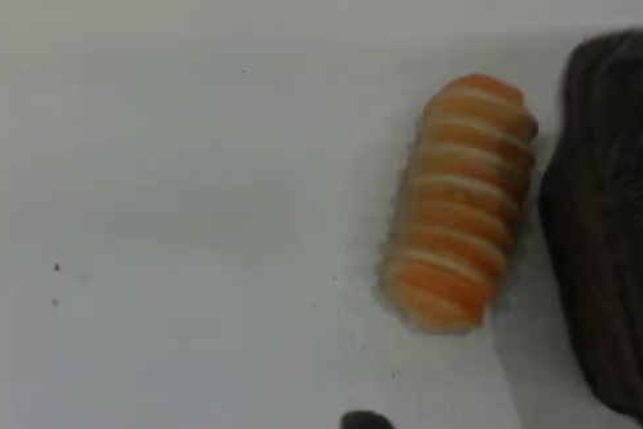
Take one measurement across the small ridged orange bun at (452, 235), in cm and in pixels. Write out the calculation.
Actual size ~ 14.7 cm
Edge pixels: (431, 329), (490, 77)
Size in the image = sqrt((490 - 431)**2 + (329 - 77)**2) = 259 px
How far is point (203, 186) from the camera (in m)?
0.465
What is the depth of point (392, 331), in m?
0.437
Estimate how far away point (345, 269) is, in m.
0.449
